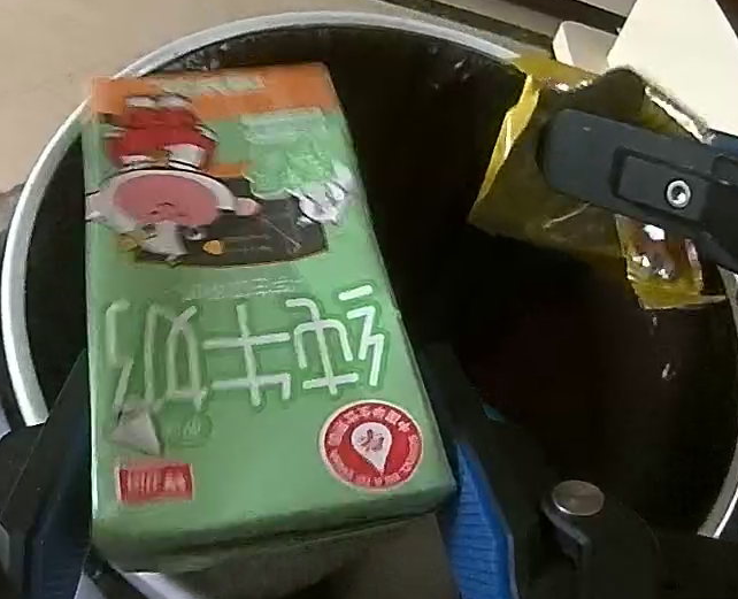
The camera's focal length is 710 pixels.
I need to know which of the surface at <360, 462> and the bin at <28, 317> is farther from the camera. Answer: bin at <28, 317>
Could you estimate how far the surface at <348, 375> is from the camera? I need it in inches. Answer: 3.8
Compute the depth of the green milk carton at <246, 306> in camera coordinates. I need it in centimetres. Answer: 9.9
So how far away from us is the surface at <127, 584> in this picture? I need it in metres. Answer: 0.125
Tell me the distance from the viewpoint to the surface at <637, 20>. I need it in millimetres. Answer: 882
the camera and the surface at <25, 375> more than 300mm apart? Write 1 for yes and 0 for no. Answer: 0
